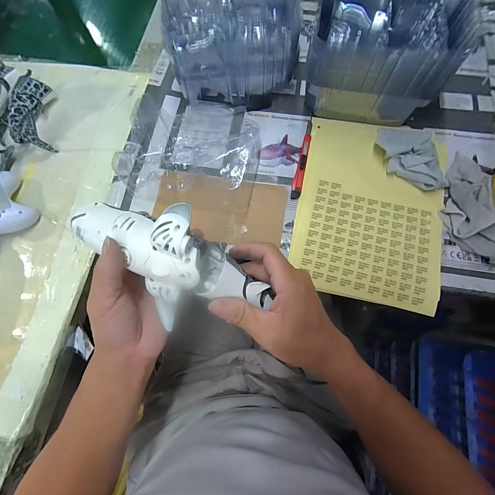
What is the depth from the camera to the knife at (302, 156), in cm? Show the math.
Edges: (310, 123), (293, 200)
Physical span parallel to the image plane ≈ 13.1 cm
Span in pixels = √((310 − 293)² + (200 − 123)²) = 79 px
Focal length ≈ 250 px
Distance = focal length × physical span / span in pixels = 250 × 13.1 / 79 = 41.5 cm
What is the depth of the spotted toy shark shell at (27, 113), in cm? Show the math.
Edges: (28, 70), (28, 144)
Physical span parallel to the image plane ≈ 13.0 cm
Span in pixels = 144 − 70 = 74 px
Distance = focal length × physical span / span in pixels = 250 × 13.0 / 74 = 43.9 cm
